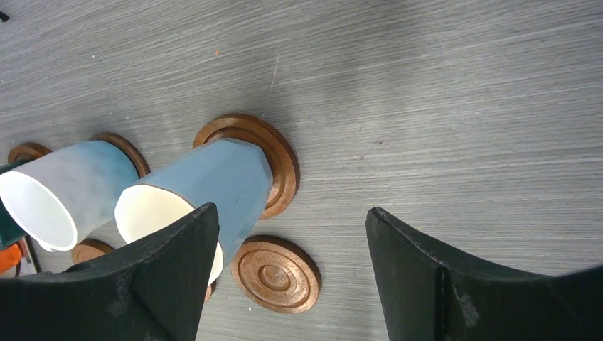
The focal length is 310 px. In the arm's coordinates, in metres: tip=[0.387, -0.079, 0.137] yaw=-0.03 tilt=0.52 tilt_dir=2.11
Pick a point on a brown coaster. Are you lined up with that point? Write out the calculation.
Brown coaster: at (242, 127)
Spot straight below the gripper: (338, 134)
Error right in the image ≈ -0.085 m
Error up in the image ≈ 0.001 m
Image right, in the arm's axes = (cos(yaw), sin(yaw)) = (cos(-0.03), sin(-0.03)) = (1.000, -0.030)
Image up, in the arm's axes = (-sin(yaw), cos(yaw)) = (0.030, 1.000)
Move = error right × image right + error up × image up = -0.085 × (1.000, -0.030) + 0.001 × (0.030, 1.000) = (-0.085, 0.004) m
Goal = tip + move = (0.387, -0.079) + (-0.085, 0.004) = (0.302, -0.075) m
Length of the move = √((-0.085)² + 0.004²) = 0.085 m
Lined up (within 0.02 m)? 0.085 ≥ 0.02, so no
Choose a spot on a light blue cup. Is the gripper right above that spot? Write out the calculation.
Light blue cup: at (61, 190)
Spot straight below the gripper: (338, 134)
Error right in the image ≈ -0.228 m
Error up in the image ≈ -0.046 m
Image right, in the arm's axes = (cos(yaw), sin(yaw)) = (cos(-0.03), sin(-0.03)) = (1.000, -0.030)
Image up, in the arm's axes = (-sin(yaw), cos(yaw)) = (0.030, 1.000)
Move = error right × image right + error up × image up = -0.228 × (1.000, -0.030) + (-0.046) × (0.030, 1.000) = (-0.229, -0.039) m
Goal = tip + move = (0.387, -0.079) + (-0.229, -0.039) = (0.158, -0.118) m
Length of the move = √((-0.229)² + (-0.039)²) = 0.232 m
Lined up (within 0.02 m)? 0.232 ≥ 0.02, so no
